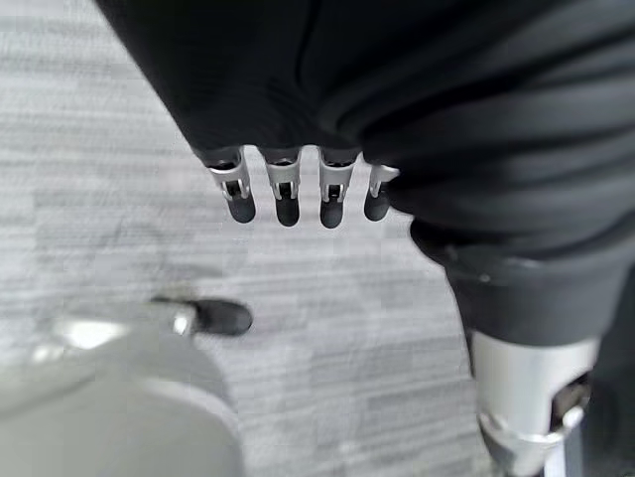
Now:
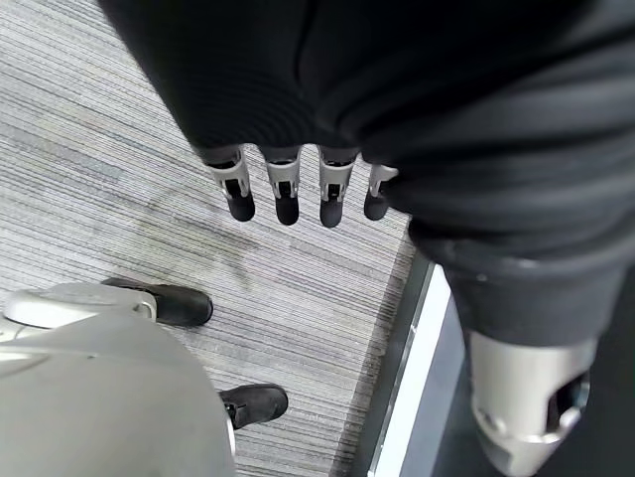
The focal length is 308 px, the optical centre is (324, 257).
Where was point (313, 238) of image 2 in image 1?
hidden
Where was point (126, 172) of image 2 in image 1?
hidden
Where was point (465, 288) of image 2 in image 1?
on the gripper
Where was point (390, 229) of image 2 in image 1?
hidden
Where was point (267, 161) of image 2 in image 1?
on the gripper
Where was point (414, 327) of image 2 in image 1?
hidden
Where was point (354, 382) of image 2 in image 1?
hidden
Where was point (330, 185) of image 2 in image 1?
on the gripper
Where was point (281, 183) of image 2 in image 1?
on the gripper
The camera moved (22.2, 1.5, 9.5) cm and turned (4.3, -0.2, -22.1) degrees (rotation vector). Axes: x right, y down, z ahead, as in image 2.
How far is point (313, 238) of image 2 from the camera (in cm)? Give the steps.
Same point in image 1: hidden, so can't triangulate
Depth by eye ≈ 59.9 cm
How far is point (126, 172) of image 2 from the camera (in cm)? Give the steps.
Same point in image 1: hidden, so can't triangulate
Depth by eye ≈ 49.8 cm
